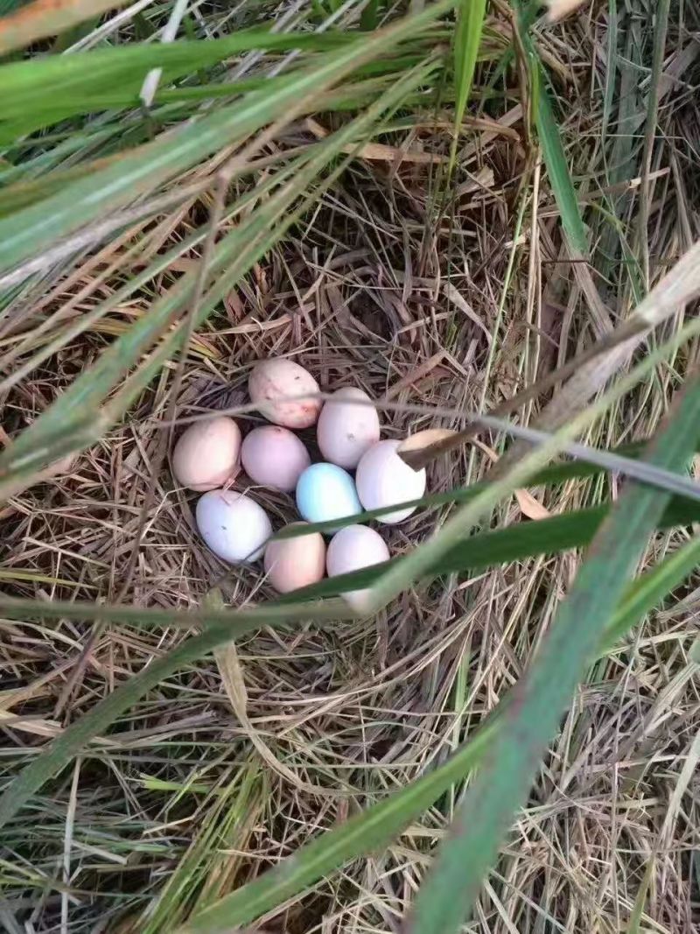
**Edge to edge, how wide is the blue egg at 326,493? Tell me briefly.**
Roughly 3.9cm.

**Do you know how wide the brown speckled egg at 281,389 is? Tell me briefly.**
Something like 3.9cm.

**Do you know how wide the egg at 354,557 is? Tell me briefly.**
Close to 3.9cm.

